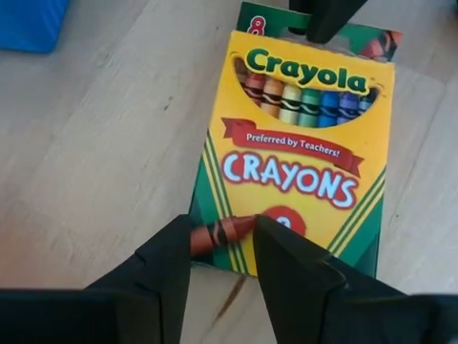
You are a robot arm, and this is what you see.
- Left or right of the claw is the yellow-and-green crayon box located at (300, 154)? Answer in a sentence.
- To reach the yellow-and-green crayon box located at (300, 154), the hand has to go right.
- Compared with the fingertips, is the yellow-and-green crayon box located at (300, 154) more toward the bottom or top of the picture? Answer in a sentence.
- The yellow-and-green crayon box located at (300, 154) is closer to the top edge than the fingertips.
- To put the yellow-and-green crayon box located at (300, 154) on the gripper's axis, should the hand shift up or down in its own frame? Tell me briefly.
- It's up.
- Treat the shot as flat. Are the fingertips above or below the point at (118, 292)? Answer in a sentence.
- In the shot, the fingertips are above the point at (118, 292).
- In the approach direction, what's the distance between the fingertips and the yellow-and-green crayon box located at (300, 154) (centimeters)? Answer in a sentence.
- The along-axis distance from the fingertips to the yellow-and-green crayon box located at (300, 154) works out to 1.7 centimeters.
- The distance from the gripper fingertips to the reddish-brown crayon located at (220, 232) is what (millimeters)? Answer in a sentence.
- The Euclidean distance from the gripper fingertips to the reddish-brown crayon located at (220, 232) is 2 millimeters.
